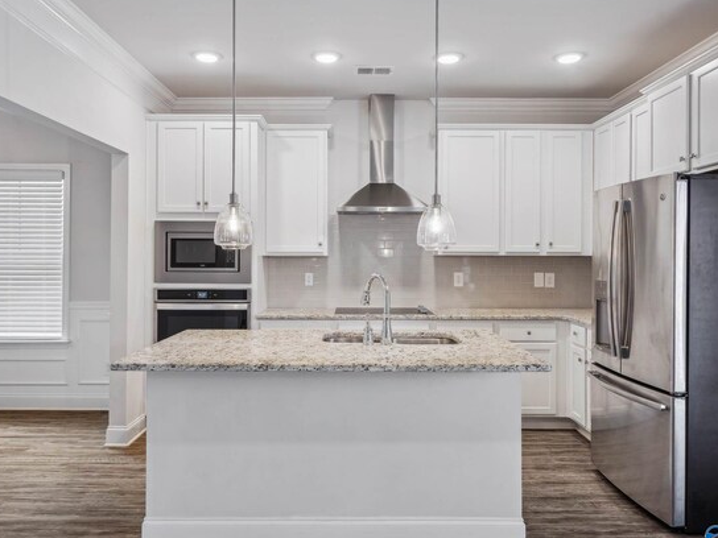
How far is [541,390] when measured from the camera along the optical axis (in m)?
4.46

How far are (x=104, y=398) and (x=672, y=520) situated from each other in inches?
176

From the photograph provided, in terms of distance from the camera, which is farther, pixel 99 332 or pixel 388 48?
pixel 99 332

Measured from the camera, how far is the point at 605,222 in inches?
133

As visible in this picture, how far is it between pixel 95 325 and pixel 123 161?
1.68 m

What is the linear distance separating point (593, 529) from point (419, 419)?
1089 mm

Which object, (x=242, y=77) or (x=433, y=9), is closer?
(x=433, y=9)

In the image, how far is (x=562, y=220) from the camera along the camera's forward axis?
472 centimetres

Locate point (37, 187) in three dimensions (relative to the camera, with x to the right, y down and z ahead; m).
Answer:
(-2.83, -0.71, 5.08)

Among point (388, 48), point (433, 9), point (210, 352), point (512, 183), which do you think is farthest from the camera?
point (512, 183)

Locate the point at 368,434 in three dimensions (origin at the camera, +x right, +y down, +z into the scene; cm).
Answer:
(5, 77, 266)

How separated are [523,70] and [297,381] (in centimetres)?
298

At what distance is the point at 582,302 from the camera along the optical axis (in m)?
5.04

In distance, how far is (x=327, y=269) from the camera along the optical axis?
508 centimetres

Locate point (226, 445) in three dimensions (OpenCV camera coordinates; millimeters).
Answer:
(-613, 814, 2656)

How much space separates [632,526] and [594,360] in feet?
3.27

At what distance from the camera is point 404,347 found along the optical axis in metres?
2.75

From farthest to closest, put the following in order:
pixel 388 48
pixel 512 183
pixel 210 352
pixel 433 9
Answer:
pixel 512 183 > pixel 388 48 > pixel 433 9 > pixel 210 352

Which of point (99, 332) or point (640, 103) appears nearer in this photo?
point (640, 103)

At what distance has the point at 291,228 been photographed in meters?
4.73

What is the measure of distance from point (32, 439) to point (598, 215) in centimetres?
428

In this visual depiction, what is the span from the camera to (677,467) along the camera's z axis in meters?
2.77

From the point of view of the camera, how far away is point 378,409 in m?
2.66
